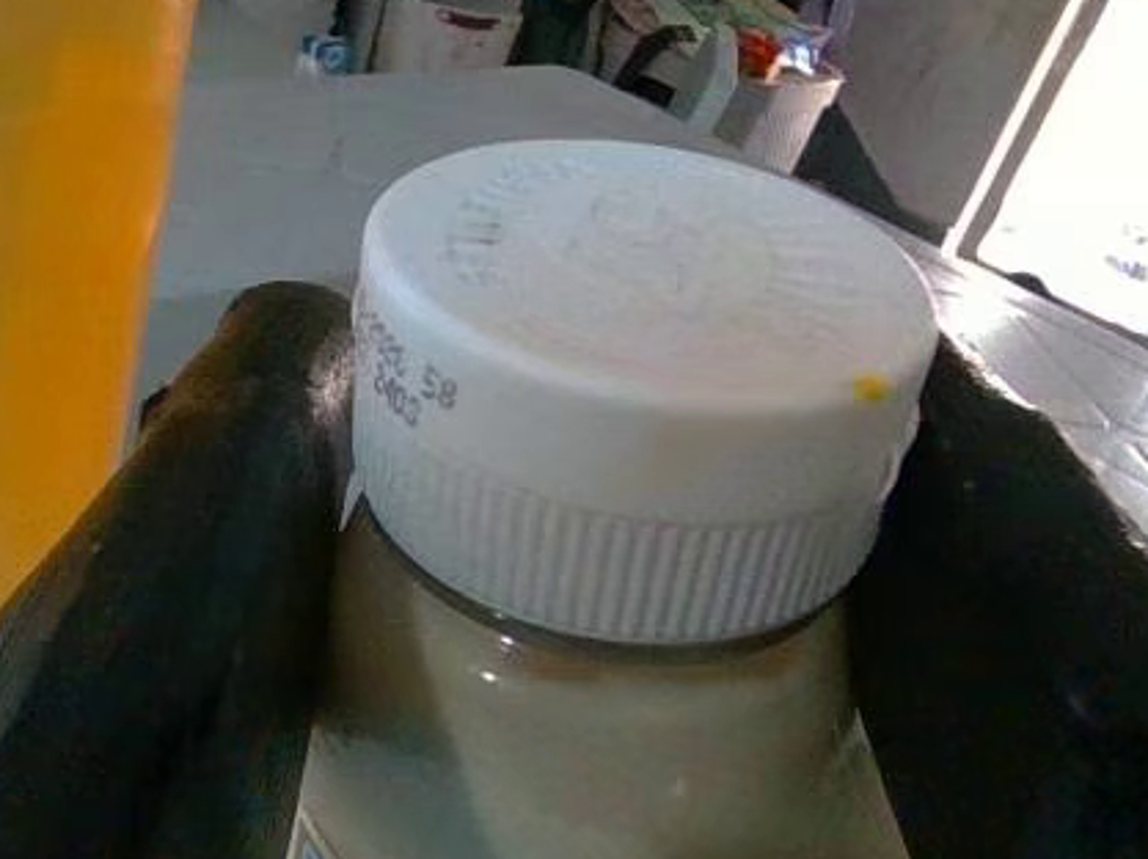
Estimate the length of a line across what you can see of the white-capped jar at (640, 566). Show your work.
Actual span ≈ 3.2 cm
Opposite edges: (344, 549), (849, 578)
Apparent span = √((849 − 344)² + (578 − 549)²) = 506 px
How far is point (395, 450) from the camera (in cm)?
6.7
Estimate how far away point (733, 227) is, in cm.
7.9
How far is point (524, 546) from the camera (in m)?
0.06
